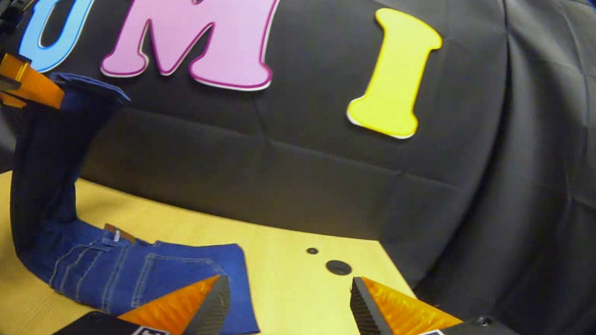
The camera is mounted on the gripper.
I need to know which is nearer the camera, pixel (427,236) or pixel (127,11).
pixel (127,11)
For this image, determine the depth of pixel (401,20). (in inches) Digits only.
14.7
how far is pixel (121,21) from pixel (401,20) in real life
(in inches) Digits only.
22.3
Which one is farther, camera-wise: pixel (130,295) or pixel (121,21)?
pixel (121,21)
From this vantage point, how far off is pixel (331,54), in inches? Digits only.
15.8
